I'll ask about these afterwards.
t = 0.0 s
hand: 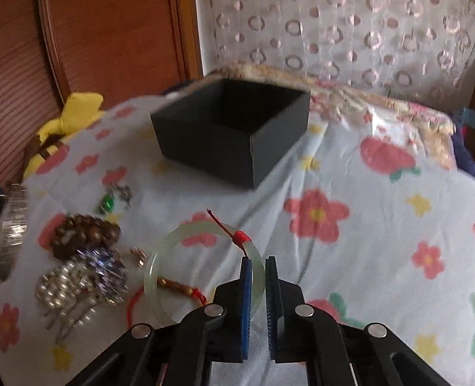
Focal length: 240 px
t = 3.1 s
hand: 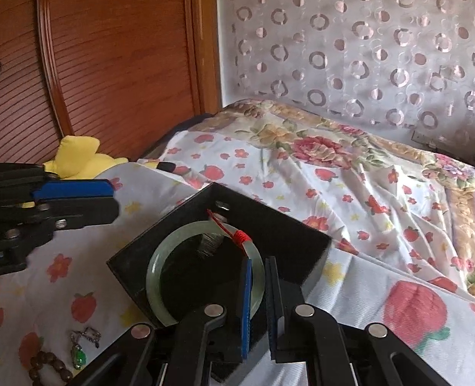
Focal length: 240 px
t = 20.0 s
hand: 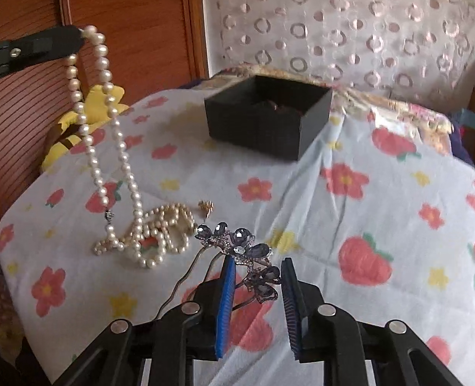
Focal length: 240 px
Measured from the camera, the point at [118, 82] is 834 millimetres away.
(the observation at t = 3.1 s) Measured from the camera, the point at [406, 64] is 1159 millimetres away.
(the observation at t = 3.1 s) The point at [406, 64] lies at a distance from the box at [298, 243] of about 1785 millimetres.
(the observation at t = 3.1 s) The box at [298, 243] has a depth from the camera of 181 millimetres.
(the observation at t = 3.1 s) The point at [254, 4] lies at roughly 1479 millimetres from the camera.
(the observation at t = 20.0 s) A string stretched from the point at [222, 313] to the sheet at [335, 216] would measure 156 millimetres.
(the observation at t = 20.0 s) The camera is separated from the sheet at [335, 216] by 200 millimetres.
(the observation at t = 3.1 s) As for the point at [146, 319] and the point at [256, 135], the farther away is the point at [256, 135].
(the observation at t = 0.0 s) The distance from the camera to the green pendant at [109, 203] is 215 millimetres.
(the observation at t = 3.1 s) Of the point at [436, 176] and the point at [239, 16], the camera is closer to the point at [436, 176].
